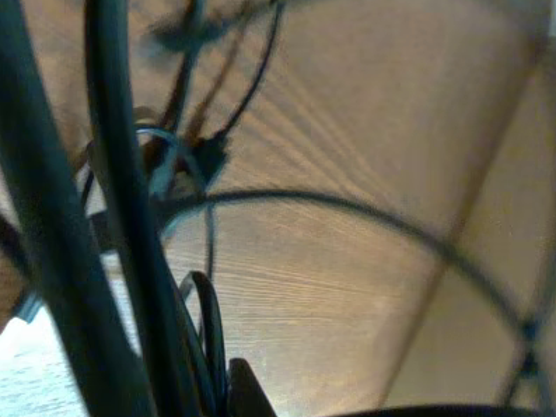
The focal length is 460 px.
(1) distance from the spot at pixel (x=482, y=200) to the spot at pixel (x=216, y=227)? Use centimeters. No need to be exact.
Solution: Around 71 cm.
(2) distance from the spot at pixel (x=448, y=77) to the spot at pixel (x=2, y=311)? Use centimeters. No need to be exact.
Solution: Around 41 cm.
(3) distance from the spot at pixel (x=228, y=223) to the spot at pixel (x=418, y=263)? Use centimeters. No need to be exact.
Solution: Around 43 cm.
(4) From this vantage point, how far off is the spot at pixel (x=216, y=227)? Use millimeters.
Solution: The depth is 219 mm.
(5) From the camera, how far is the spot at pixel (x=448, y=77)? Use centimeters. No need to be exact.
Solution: Looks like 43 cm.
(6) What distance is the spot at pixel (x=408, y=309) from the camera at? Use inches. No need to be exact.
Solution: That's 26 in.
